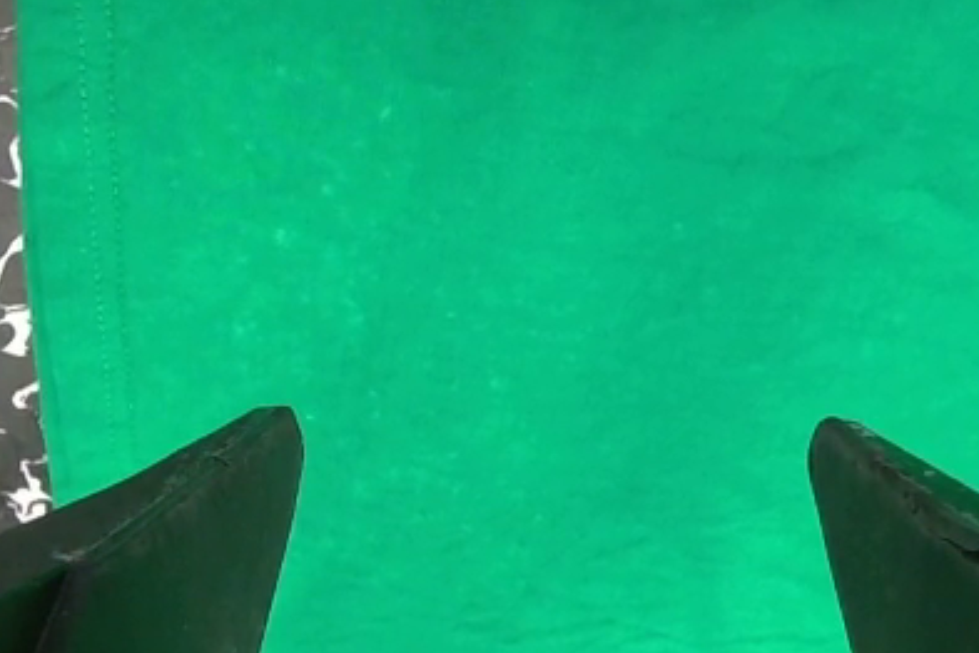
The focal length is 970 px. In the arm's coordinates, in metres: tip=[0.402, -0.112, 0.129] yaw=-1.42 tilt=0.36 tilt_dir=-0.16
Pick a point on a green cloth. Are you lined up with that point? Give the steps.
Green cloth: pixel (574, 98)
Spot straight below the gripper: (511, 161)
Gap right in the picture ~ 0.016 m
Gap up in the picture ~ 0.017 m
Picture right, in the arm's axes = (cos(yaw), sin(yaw)) = (cos(-1.42), sin(-1.42)) = (0.150, -0.989)
Picture up, in the arm's axes = (-sin(yaw), cos(yaw)) = (0.989, 0.150)
Move = gap right * picture right + gap up * picture up = 0.016 * (0.150, -0.989) + 0.017 * (0.989, 0.150) = (0.019, -0.013) m
Goal = tip + move = (0.402, -0.112) + (0.019, -0.013) = (0.421, -0.125) m
Distance to move = sqrt(0.019**2 + (-0.013)**2) = 0.023 m
Lined up (within 0.02 m)? 0.023 >= 0.02, so no
